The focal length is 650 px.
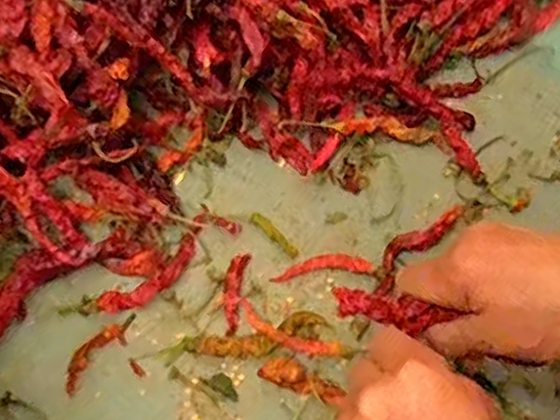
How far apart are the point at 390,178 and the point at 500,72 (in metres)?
0.12

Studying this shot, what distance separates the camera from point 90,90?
1.317 ft

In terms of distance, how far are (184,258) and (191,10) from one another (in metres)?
0.16

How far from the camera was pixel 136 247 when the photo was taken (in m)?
0.43

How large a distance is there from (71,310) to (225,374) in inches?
4.23

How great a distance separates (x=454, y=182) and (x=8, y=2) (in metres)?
0.31

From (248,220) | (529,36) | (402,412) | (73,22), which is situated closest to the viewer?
(402,412)

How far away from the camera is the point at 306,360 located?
403 millimetres

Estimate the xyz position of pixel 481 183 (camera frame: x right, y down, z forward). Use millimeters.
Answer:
(139, -18, 449)

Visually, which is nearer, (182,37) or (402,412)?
(402,412)

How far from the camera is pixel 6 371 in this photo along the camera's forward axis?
1.323 ft

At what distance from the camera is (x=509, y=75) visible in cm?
47.9

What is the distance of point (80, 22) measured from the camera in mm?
398

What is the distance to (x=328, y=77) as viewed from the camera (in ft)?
1.48

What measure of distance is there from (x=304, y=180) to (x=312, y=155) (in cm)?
1.8

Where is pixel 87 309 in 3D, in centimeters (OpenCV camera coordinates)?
(-12.3, 6.3, 41.7)

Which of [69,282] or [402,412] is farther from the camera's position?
[69,282]

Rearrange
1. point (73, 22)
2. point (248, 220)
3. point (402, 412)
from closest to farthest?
point (402, 412)
point (73, 22)
point (248, 220)

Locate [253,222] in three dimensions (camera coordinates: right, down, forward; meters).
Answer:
(-0.018, 0.008, 0.436)

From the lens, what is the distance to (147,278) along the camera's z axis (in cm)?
42.3

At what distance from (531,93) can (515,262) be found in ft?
0.78

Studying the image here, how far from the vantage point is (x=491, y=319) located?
281 mm

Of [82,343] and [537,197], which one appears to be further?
[537,197]
